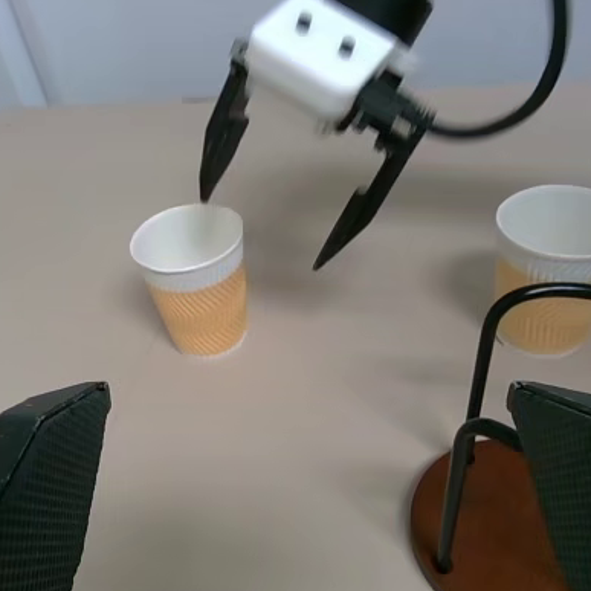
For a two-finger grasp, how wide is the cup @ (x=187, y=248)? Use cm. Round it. 7 cm
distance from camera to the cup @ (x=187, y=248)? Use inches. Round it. 16 in
